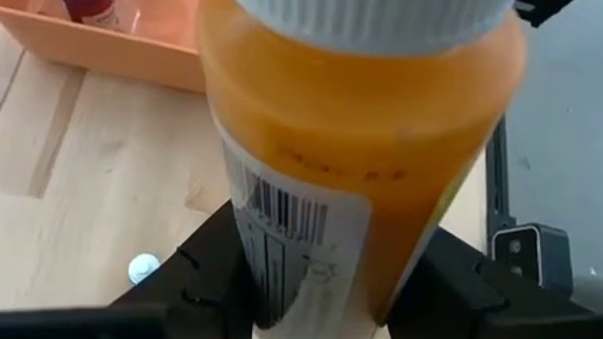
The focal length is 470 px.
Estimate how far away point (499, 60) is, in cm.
3.9
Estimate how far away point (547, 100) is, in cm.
151.3
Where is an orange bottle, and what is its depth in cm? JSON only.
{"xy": [363, 46], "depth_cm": 3.4}
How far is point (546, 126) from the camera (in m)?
1.48
